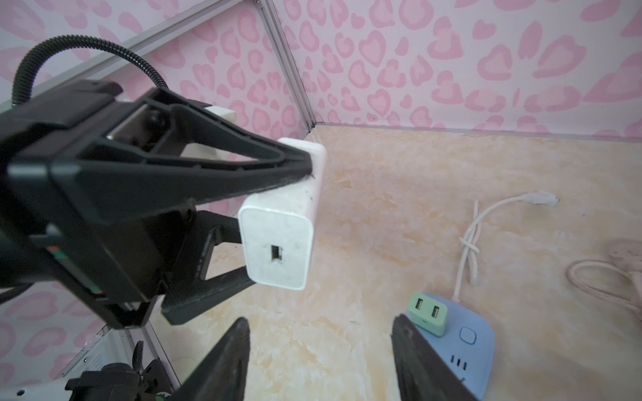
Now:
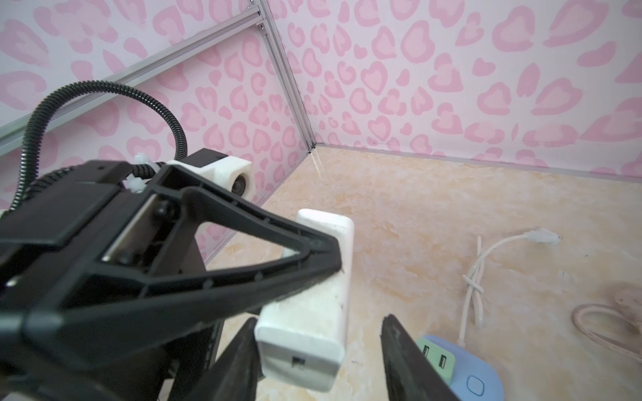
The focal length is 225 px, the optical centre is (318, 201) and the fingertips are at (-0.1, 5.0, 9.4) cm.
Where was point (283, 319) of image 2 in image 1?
[261, 203]
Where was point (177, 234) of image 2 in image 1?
[168, 139]
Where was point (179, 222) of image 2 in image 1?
[169, 131]
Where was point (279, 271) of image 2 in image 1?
[257, 168]
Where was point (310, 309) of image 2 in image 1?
[284, 198]
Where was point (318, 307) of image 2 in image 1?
[291, 197]
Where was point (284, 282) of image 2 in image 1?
[261, 175]
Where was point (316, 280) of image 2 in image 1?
[290, 180]
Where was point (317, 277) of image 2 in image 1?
[290, 176]
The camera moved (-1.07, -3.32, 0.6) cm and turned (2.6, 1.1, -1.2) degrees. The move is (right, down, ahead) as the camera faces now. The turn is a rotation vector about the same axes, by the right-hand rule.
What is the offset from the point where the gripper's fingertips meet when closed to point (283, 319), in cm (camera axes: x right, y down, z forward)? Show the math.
In image 1: (261, 203)
Lens distortion: small
Without the rotation = (261, 203) rotated by (-2.6, -1.1, 1.2) degrees = (256, 212)
Parallax in y = 212 − 319 = -107 px
Pixels from centre = 212 − 201 = 11 px
Depth = (focal length × move down − pixels from centre × move ahead) ÷ parallax = (225 × (-3.32) − 11 × 0.6) ÷ (-107) = (-747 − 6.6) ÷ (-107) = -753.6 ÷ (-107) = 7.0 cm
Right of the camera ≈ -1.1 cm
Down from the camera ≈ 3.5 cm
Offset = (right, down, depth) − fingertips = (-1.1, 3.5, 7.0) − (-0.1, 5.0, 9.4) = (-1.0, -1.5, -2.4) cm
Between the fingers? no
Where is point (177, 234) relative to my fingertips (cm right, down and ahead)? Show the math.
In image 1: (168, 139)
Lens distortion: small
Without the rotation = (168, 139) rotated by (-2.6, -1.1, 1.2) degrees = (165, 146)
Parallax in y = 146 − 234 = -88 px
Pixels from centre = 146 − 201 = -55 px
Depth = (focal length × move down − pixels from centre × move ahead) ÷ parallax = (225 × (-3.32) − (-55) × 0.6) ÷ (-88) = (-747 − (-33)) ÷ (-88) = -714 ÷ (-88) = 8.1 cm
Right of the camera = (x − centre x) × depth ÷ focal length = (177 − 318) × 8.1 ÷ 225 = -5.1 cm
Down from the camera = (y − centre y) × depth ÷ focal length = (234 − 201) × 8.1 ÷ 225 = 1.2 cm
Offset = (right, down, depth) − fingertips = (-5.1, 1.2, 8.1) − (-0.1, 5.0, 9.4) = (-5.0, -3.8, -1.3) cm
Between the fingers? no
